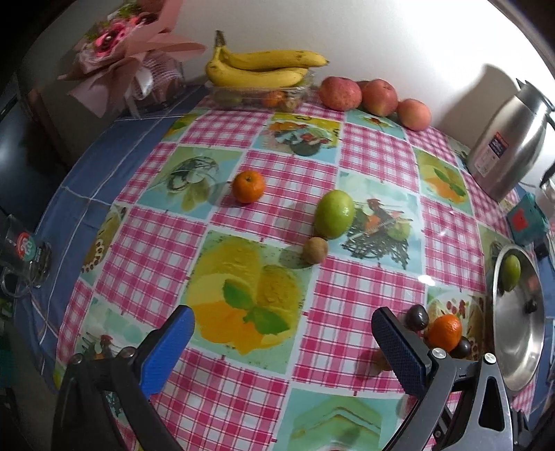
dist the spot at 154,91 to the spot at 350,384, in centimetres? Return JSON.

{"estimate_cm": 58.2}

Is the spot at 358,160 farther from the camera than the spot at 361,284, or is it the other way around? Return JSON.

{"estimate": "spot at 358,160"}

Locate the checked tabletop with one point. Return JSON.

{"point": [364, 288]}

